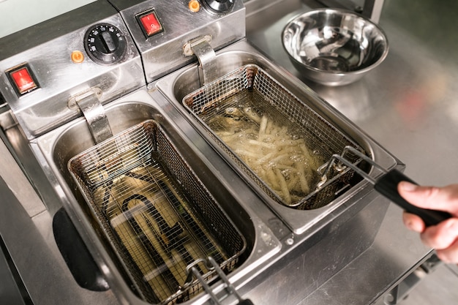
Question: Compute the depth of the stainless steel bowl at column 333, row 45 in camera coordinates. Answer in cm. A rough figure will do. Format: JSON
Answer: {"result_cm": 101}

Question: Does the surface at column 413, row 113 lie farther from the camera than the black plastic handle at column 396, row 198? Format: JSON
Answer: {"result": true}

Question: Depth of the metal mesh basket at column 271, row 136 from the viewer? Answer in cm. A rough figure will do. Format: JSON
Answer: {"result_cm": 88}

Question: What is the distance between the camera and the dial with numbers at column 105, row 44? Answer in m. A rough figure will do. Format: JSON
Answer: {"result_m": 0.80}

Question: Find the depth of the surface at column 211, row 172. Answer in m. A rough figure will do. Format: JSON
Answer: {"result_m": 0.78}

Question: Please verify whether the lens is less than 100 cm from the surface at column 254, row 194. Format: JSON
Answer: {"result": true}

